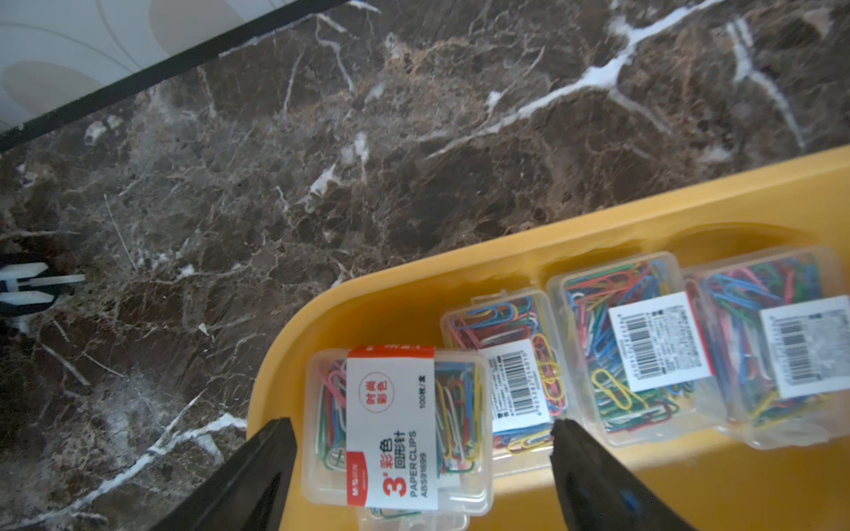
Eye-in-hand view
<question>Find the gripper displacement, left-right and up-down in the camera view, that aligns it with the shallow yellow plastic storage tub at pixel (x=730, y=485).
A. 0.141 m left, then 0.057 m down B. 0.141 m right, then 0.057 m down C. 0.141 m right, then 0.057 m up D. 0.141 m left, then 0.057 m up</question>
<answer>B</answer>
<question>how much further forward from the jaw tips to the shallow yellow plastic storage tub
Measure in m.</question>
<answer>0.016 m.</answer>
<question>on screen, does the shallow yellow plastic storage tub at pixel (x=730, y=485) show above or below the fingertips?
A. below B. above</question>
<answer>A</answer>
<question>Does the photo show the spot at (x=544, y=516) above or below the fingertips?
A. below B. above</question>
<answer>A</answer>
